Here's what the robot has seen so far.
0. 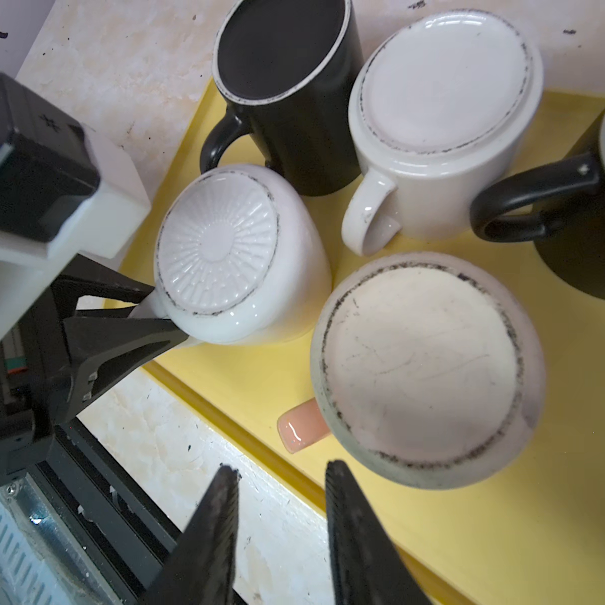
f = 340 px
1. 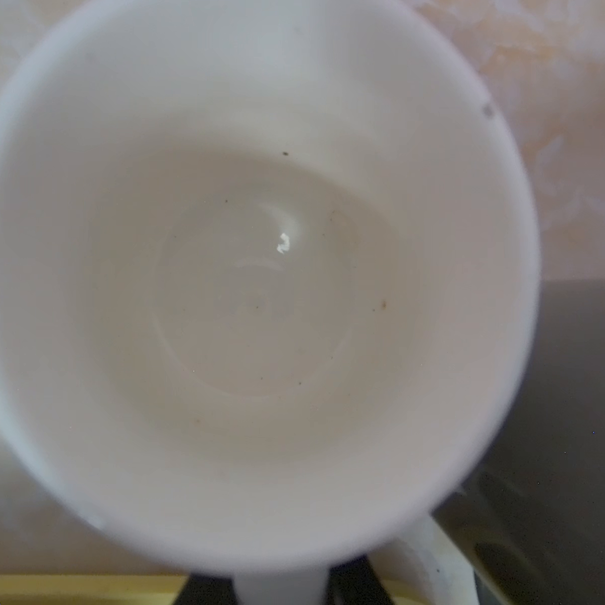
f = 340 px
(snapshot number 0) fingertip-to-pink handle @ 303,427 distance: 7.6 centimeters.
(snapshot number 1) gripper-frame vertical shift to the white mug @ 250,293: 2.7 centimeters up.
